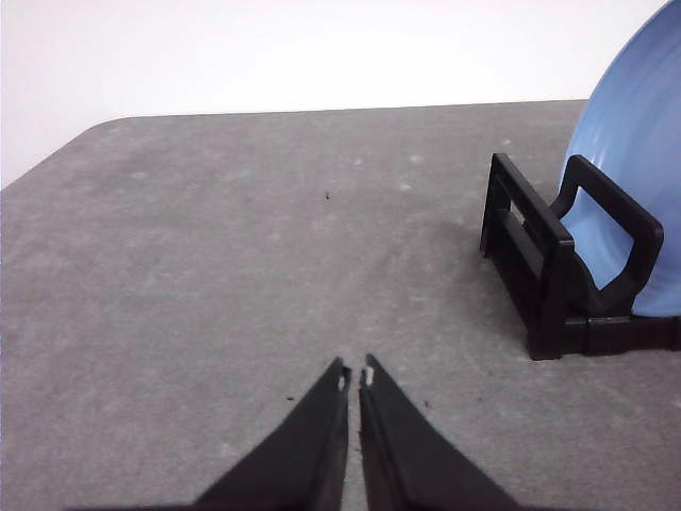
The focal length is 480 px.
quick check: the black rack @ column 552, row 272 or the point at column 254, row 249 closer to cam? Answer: The black rack @ column 552, row 272
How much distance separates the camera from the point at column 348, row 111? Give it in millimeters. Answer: 693 mm
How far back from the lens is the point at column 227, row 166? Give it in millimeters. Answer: 540 mm
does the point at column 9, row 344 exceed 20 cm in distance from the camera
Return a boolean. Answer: True
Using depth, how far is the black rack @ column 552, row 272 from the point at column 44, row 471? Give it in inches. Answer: 11 in
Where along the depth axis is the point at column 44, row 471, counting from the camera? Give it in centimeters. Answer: 23 cm
